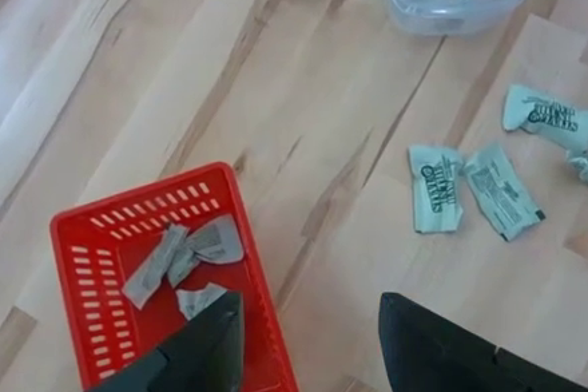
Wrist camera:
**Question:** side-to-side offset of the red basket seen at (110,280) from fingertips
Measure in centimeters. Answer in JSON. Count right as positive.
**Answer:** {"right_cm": -11.9}

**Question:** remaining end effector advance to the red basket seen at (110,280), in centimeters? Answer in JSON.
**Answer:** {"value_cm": 16.3}

